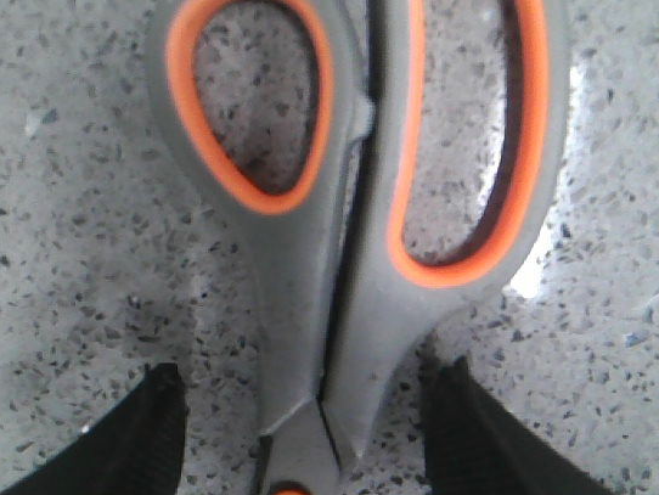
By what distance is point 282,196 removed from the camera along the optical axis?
0.12m

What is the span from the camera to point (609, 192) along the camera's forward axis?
0.12 meters

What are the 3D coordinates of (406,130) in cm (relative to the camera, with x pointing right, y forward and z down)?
(1.4, 11.1, -2.2)

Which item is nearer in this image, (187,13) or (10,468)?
(187,13)

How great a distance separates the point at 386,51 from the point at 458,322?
56mm

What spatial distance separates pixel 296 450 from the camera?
12.3 centimetres

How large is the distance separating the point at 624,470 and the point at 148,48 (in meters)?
0.13

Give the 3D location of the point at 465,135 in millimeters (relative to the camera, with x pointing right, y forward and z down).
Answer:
(27, 120, -22)

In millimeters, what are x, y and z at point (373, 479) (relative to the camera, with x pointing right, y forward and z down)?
(10, 132, 50)

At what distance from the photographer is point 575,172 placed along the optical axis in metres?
0.12

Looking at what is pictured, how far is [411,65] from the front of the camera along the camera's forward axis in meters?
0.11

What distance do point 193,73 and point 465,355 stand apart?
0.08m

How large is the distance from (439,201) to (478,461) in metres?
0.05

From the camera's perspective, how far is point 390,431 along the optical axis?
0.13 metres

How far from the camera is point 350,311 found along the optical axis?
0.383ft

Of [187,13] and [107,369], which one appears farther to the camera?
[107,369]

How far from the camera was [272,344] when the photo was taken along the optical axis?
0.12 metres

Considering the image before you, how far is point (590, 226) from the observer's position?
121mm

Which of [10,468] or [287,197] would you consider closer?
[287,197]

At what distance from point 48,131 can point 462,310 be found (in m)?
0.09

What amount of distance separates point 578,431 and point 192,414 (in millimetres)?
81
